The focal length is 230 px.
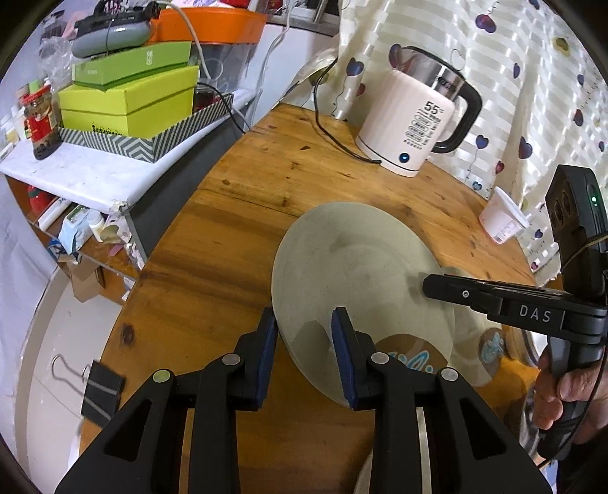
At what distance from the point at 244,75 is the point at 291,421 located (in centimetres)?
67.1

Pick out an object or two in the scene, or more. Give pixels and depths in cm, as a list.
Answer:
- wooden table (236,243): 20.6 cm

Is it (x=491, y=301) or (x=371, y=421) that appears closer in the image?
(x=491, y=301)

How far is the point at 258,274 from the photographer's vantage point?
0.194 meters

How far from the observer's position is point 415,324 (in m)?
0.156

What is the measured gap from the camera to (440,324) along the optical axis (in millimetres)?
155

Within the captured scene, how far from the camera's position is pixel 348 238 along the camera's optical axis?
16.8cm

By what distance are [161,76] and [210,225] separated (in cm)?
23.0

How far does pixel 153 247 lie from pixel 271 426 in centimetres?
32.2

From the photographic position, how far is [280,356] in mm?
160

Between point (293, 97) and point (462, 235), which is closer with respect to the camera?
point (462, 235)

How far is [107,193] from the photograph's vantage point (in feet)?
0.639

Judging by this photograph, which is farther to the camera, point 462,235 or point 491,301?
point 462,235

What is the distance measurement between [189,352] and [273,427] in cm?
7.9

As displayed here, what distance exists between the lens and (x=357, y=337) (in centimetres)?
9.4

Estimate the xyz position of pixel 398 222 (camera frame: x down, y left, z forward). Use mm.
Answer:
(-28, -81, 185)

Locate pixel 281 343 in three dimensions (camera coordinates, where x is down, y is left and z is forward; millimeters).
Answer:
(66, 16, 166)

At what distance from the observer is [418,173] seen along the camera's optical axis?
1.419 feet
